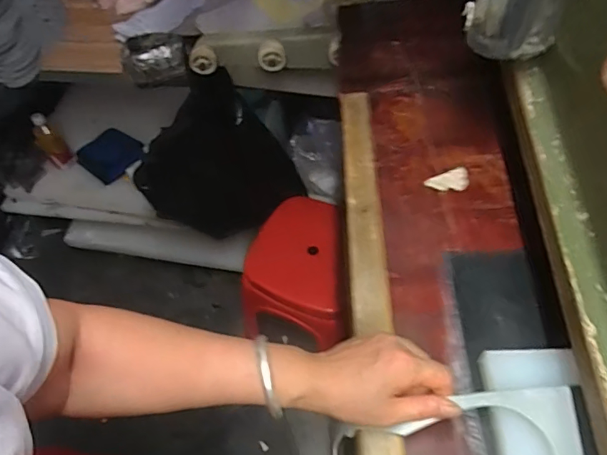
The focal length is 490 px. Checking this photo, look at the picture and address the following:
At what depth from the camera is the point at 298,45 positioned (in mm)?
767

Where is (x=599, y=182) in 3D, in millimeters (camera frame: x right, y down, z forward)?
(225, -33, 406)

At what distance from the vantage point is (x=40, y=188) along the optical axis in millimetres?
1344

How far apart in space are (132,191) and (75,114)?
336mm

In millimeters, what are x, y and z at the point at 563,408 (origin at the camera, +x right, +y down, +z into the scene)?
(199, 142, 393)

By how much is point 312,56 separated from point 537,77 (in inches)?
14.28

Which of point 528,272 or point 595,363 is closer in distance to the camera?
point 595,363

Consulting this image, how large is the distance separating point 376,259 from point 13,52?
2.861 feet

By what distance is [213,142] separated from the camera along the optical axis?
978 mm

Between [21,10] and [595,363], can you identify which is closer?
[595,363]

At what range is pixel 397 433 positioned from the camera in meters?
0.397

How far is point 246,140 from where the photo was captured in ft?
3.215

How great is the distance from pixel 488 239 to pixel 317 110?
879mm

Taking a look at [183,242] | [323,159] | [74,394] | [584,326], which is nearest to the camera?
[74,394]

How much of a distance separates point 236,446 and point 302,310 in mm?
462

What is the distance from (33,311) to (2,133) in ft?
4.728

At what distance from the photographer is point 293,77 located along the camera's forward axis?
86.5 cm

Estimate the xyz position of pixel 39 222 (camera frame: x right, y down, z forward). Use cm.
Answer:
(-83.9, -1.4, 147.1)

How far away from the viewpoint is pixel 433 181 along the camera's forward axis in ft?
1.859

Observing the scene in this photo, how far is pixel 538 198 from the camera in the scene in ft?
1.497

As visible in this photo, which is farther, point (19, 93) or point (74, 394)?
point (19, 93)

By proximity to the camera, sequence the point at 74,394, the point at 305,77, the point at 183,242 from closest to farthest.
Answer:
1. the point at 74,394
2. the point at 305,77
3. the point at 183,242

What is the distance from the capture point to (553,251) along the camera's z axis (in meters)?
0.426
